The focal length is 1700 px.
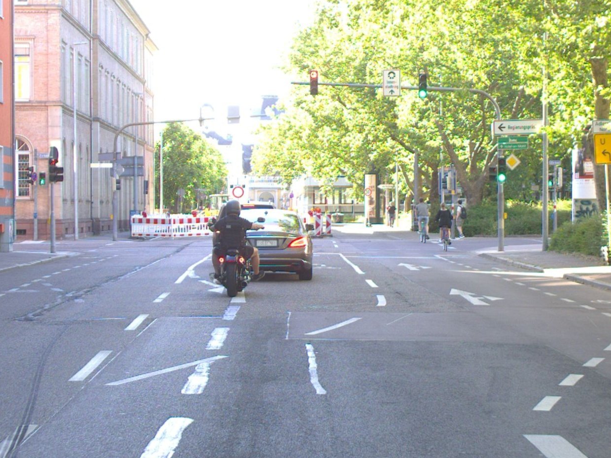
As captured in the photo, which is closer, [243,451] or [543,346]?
[243,451]

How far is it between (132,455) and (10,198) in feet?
144

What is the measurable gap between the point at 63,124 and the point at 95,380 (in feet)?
198

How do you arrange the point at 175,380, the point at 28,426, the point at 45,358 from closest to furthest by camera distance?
the point at 28,426
the point at 175,380
the point at 45,358

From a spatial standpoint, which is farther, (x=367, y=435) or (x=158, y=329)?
(x=158, y=329)

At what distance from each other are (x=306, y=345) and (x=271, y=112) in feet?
196

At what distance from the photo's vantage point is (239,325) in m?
21.3

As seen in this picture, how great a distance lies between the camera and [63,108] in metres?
74.2

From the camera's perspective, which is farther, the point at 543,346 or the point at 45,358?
the point at 543,346

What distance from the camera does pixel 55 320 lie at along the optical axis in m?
23.2

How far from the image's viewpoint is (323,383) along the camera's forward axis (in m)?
14.6

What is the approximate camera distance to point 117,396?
44.4ft

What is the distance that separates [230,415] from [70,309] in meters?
13.4

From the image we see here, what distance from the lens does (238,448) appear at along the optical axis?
1073 centimetres

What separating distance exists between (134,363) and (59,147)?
58.8 meters

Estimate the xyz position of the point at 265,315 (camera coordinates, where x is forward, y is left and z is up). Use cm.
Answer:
(2309, 54, -118)

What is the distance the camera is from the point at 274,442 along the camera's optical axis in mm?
10990

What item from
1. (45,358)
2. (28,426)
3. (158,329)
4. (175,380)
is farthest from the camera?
(158,329)

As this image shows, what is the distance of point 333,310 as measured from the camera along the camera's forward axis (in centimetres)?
2421

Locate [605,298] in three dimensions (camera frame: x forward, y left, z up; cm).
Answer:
(2867, -507, -117)

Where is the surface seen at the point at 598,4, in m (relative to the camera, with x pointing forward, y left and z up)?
(39.98, -6.90, 5.26)

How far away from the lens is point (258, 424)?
11.9 metres

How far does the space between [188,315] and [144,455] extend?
1298cm
